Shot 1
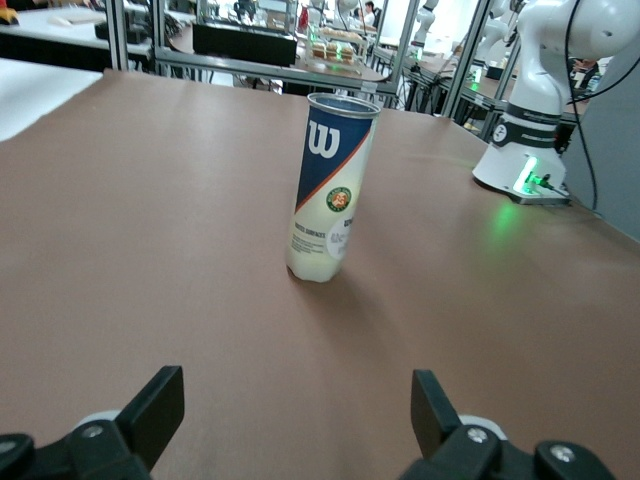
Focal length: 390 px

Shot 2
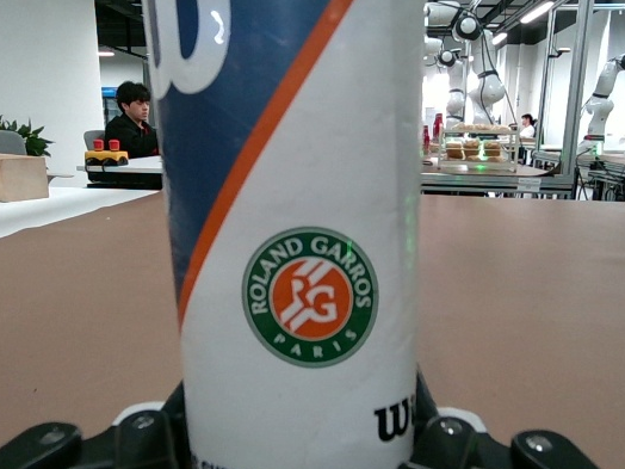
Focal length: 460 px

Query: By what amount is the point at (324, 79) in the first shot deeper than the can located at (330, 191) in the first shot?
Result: 153.1cm
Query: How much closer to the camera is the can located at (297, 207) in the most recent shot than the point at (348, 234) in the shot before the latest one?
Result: 37.3cm
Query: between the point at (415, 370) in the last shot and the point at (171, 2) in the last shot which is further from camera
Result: The point at (415, 370) in the last shot
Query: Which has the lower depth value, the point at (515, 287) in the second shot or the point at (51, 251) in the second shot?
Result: The point at (515, 287) in the second shot
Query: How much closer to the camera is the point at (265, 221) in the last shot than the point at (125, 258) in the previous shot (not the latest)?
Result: 36.1cm
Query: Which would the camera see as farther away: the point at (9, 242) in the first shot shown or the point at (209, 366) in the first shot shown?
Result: The point at (9, 242) in the first shot shown
